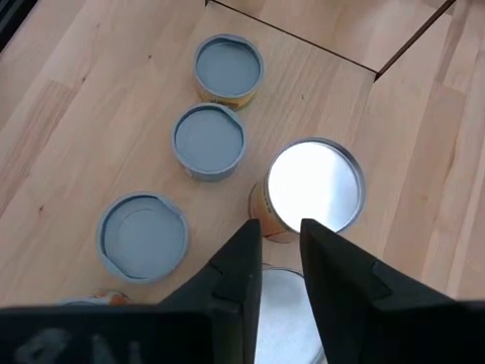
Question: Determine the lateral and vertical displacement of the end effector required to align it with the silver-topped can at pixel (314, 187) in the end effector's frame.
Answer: It's 28 millimeters right and 25 millimeters down.

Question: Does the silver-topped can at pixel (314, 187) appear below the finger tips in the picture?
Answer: No.

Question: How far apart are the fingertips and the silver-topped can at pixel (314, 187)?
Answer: 112 millimeters away.

